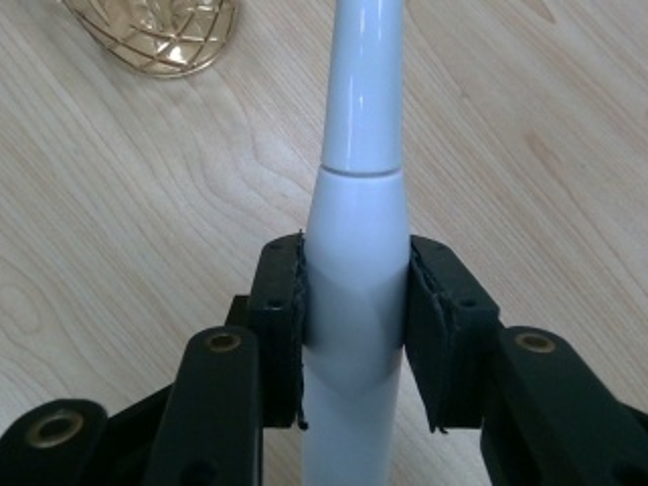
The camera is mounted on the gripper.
Question: How far off is the toothbrush at (357, 233) from whoever took this picture in metres?
Answer: 0.086 m

Question: Taking depth into account, what's the distance between the toothbrush at (357, 233) and the spot at pixel (298, 290) in metres?
Answer: 0.016 m

Question: Farther one, the spot at pixel (379, 377) or the spot at pixel (499, 215)?
Answer: the spot at pixel (499, 215)

